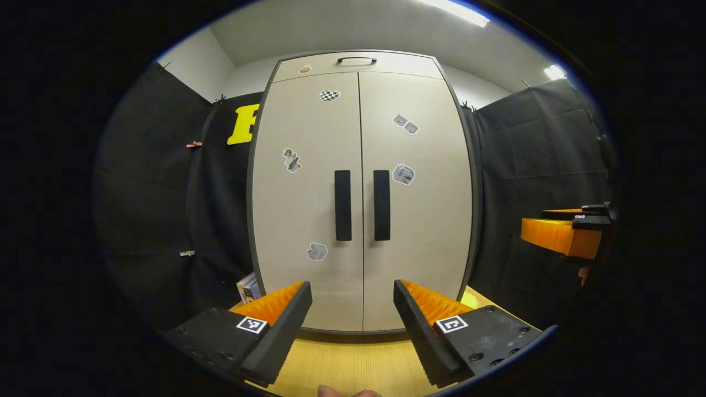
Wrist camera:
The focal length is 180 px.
(1) Work out whether the point at (330, 100) or the yellow coaster @ (469, 299) is the more distant one.
Solution: the yellow coaster @ (469, 299)
(2) Estimate depth: the small box @ (248, 286).
Solution: 44.1 cm
(3) How far from the camera would you say the point at (243, 224) is?
Solution: 81.9 cm
(4) How far does the camera sit from the point at (368, 245)?
Solution: 34.8 cm
(5) How far into the scene is the point at (301, 164), counting from the camera?
Solution: 35.8 cm
(6) For this image, determine the depth of the point at (416, 180).
Solution: 34.2 cm
(7) The yellow coaster @ (469, 299) from the point at (433, 141), distance?
Solution: 69.0 cm
